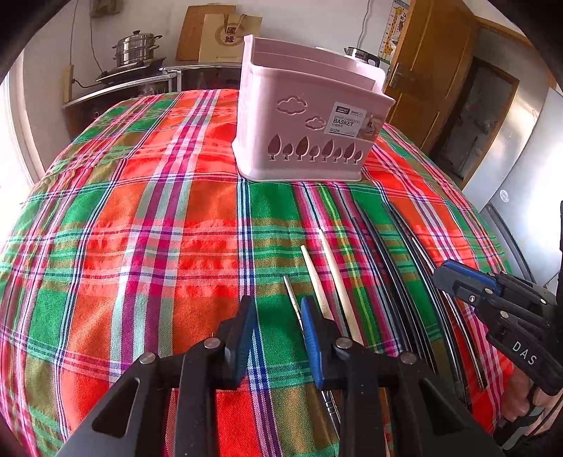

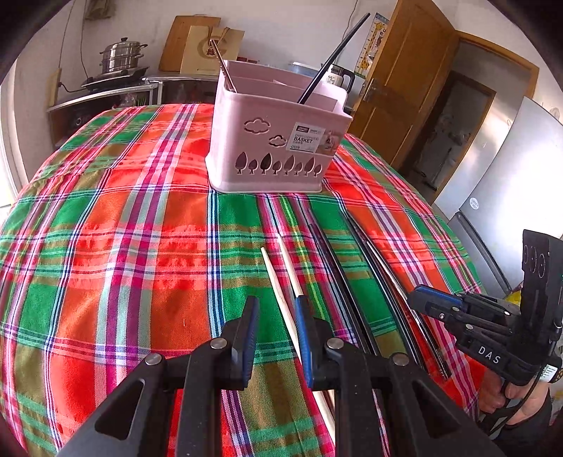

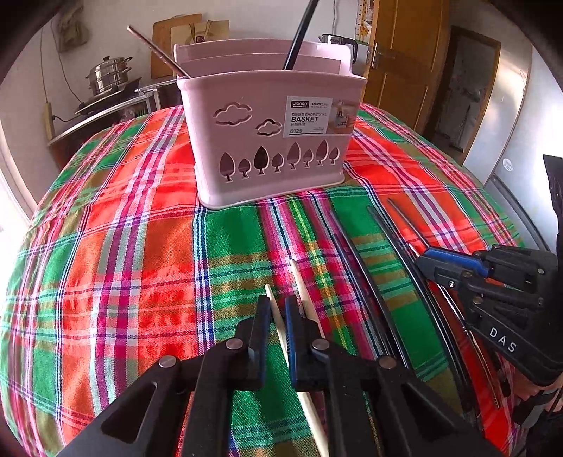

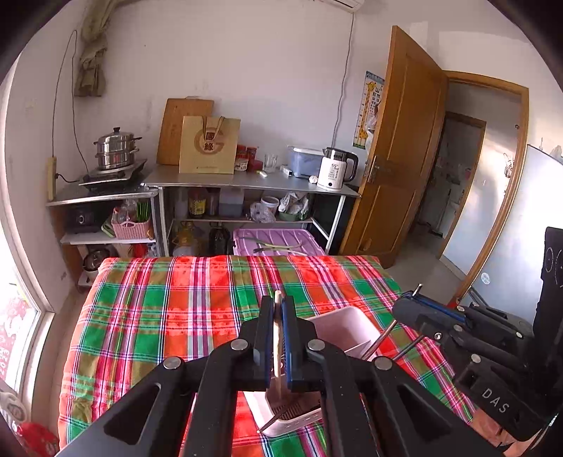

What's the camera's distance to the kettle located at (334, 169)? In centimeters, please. 110.6 centimetres
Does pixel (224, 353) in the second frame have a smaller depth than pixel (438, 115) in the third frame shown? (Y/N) Y
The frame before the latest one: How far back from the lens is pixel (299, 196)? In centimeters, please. 18.7 centimetres
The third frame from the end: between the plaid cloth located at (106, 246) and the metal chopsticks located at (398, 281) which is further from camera The metal chopsticks
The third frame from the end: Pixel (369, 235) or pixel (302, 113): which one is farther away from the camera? Pixel (369, 235)
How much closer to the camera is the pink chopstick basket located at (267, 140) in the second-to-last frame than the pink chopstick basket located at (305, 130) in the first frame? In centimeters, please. 2.5 centimetres
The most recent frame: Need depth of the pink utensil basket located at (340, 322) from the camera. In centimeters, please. 25.9 centimetres
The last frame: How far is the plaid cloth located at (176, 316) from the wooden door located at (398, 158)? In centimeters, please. 149.8 centimetres
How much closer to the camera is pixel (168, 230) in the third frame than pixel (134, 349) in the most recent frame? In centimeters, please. 11.0 centimetres
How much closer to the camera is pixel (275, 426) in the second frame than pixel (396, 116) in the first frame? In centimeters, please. 99.9 centimetres
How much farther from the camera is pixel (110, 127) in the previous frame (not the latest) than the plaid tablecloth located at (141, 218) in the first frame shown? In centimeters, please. 19.4 centimetres
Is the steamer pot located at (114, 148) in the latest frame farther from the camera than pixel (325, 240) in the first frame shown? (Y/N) Y
